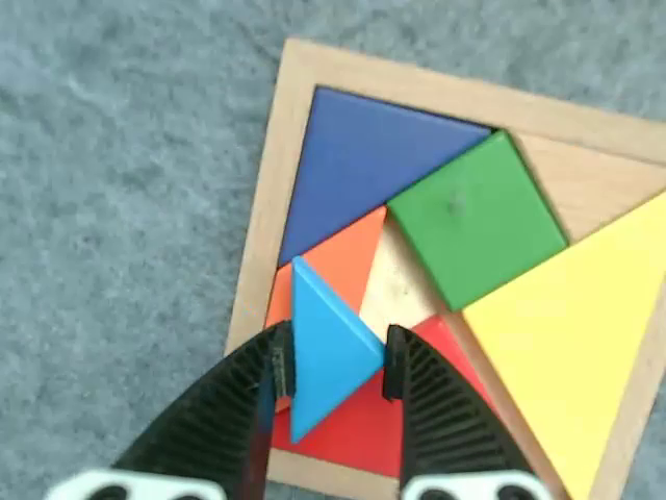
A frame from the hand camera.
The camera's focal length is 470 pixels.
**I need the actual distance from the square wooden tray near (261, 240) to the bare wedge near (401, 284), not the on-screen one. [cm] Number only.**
4.2

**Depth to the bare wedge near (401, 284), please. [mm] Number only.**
135

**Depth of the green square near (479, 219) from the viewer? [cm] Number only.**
12.3

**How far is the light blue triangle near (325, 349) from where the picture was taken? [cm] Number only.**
11.9

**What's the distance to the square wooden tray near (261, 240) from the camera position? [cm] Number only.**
12.9

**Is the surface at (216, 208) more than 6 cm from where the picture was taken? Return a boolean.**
True

